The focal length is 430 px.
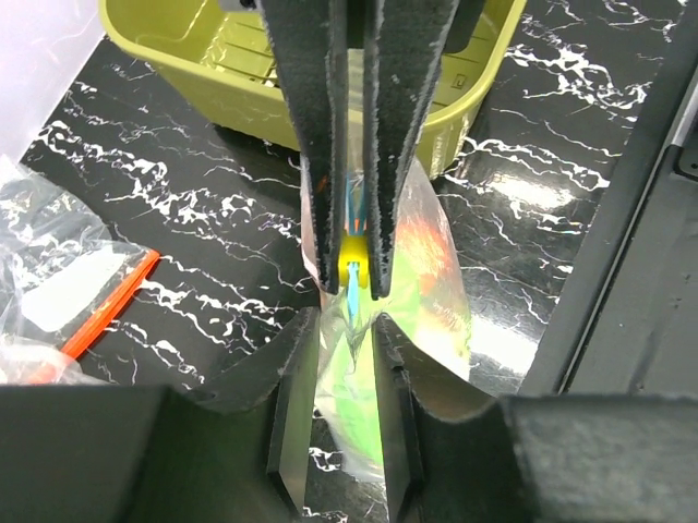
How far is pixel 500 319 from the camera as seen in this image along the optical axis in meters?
0.441

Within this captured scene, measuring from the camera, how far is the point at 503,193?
471 mm

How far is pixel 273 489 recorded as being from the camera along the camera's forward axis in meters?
0.088

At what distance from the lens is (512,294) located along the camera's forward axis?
1.458 feet

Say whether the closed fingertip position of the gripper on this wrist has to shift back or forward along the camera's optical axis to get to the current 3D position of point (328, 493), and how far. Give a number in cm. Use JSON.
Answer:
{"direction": "forward", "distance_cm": 27.6}

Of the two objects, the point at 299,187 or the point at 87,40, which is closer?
the point at 299,187

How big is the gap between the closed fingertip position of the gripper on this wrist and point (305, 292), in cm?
33.2

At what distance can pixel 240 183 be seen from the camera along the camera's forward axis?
522 mm

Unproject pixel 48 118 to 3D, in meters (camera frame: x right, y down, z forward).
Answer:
(-0.426, -0.208, 0.592)

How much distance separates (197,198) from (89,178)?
162mm

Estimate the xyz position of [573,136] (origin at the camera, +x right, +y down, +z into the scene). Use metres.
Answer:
(0.250, -0.145, 0.474)

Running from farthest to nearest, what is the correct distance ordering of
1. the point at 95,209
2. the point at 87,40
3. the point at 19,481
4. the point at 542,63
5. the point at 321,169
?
the point at 87,40 > the point at 95,209 > the point at 542,63 > the point at 321,169 > the point at 19,481

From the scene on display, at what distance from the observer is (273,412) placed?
0.084 m

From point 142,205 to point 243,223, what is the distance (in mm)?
141

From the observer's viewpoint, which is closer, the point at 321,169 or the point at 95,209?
the point at 321,169

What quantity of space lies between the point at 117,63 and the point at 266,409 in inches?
26.95

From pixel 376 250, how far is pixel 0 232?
1.972 feet

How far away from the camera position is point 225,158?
0.534 metres

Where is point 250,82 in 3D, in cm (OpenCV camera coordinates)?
(-8.4, -15.3, 35.3)

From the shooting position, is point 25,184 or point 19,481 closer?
point 19,481

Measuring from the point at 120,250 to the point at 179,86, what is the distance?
0.210m

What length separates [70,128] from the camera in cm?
58.3

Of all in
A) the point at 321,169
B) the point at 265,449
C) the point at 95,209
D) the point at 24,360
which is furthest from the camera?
the point at 95,209

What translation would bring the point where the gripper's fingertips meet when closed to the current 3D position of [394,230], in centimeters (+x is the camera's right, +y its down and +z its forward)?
(1.3, -2.8, -4.2)

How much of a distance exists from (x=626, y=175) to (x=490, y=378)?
267mm

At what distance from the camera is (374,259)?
0.111 m

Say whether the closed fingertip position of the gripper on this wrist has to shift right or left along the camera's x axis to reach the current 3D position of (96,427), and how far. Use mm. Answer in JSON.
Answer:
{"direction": "left", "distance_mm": 18}
